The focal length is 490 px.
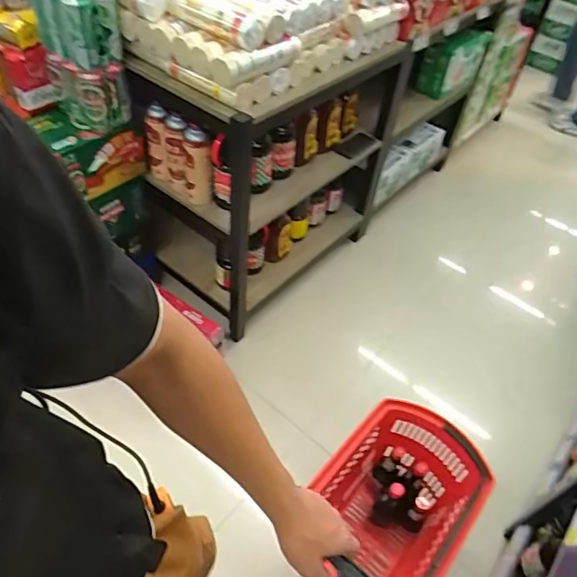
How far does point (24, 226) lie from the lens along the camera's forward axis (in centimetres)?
20.8

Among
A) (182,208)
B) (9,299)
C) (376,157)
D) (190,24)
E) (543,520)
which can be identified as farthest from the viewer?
(376,157)

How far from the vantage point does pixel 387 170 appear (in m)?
2.034

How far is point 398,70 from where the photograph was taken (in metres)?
1.432

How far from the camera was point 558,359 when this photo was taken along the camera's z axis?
2.167 metres

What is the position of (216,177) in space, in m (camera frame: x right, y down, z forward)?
(-0.198, -0.304, 1.351)

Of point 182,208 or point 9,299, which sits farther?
point 182,208

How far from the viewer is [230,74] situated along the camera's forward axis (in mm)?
1041

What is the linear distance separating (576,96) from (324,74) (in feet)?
5.870

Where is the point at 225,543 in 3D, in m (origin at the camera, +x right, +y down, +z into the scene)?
(-0.170, 0.694, 1.320)

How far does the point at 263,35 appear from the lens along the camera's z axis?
104.3 cm

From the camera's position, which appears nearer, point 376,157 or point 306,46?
point 306,46

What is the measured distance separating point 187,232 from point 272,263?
0.317 metres

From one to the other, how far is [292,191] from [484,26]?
0.982 metres

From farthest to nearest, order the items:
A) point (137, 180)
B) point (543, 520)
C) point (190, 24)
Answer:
point (137, 180) > point (543, 520) > point (190, 24)

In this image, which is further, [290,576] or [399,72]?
[399,72]

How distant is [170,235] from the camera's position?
1.691 m

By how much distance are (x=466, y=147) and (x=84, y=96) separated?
2145 mm

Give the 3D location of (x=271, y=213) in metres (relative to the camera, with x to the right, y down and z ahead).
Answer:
(-0.053, -0.233, 1.528)

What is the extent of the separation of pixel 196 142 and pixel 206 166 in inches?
2.73

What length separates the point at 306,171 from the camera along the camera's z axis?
1.566 meters

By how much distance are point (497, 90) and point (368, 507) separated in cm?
197.6

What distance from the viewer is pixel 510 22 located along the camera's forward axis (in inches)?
76.28
